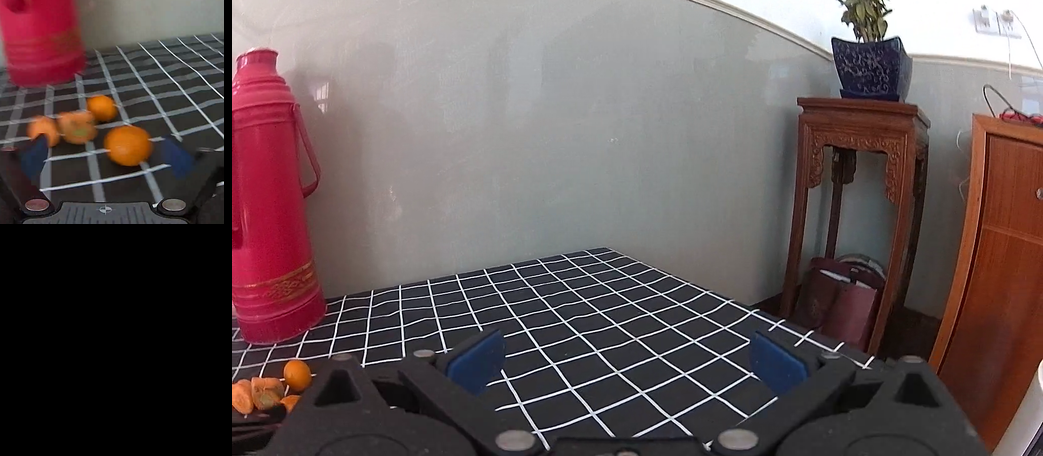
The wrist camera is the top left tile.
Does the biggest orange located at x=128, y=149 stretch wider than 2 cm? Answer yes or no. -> Yes
